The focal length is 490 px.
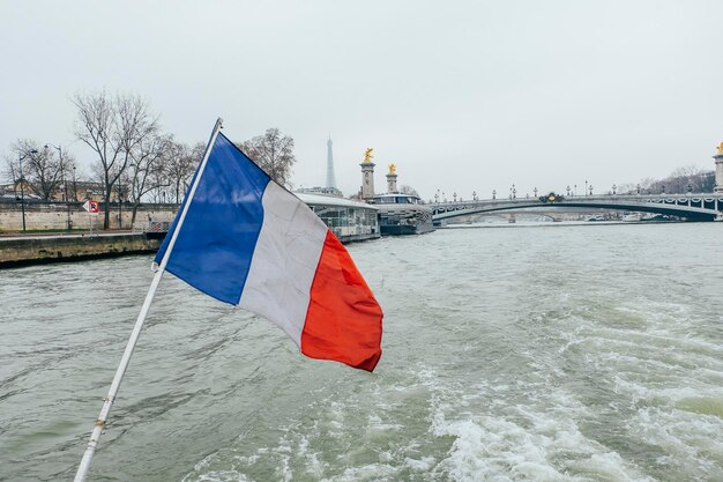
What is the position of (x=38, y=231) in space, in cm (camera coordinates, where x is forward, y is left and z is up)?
(3725, 2458, 70)

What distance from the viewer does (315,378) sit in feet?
22.4

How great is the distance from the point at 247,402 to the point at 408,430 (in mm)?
2089

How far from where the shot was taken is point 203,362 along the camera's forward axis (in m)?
7.72

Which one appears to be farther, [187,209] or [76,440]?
[76,440]

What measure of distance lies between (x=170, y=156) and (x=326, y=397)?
56.2m

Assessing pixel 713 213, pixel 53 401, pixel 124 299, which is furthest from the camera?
pixel 713 213

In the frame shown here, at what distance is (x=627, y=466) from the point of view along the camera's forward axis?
425 cm

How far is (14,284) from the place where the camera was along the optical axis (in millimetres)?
16781

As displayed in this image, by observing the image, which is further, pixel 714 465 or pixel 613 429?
pixel 613 429

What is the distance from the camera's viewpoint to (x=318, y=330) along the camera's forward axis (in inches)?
132

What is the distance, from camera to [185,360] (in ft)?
25.8

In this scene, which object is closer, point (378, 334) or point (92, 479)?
point (378, 334)

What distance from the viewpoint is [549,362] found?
7406 millimetres

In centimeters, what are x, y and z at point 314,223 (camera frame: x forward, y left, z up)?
(338, 32, 12)

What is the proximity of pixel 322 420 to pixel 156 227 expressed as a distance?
31.1m

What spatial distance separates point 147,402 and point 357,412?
262 centimetres

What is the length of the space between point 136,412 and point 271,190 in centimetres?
392

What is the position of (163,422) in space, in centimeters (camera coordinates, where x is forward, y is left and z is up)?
(543, 220, -201)

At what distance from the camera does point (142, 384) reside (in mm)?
6668

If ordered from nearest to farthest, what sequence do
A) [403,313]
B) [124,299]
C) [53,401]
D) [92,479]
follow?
[92,479] < [53,401] < [403,313] < [124,299]

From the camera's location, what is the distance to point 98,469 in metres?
4.35

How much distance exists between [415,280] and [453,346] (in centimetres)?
927
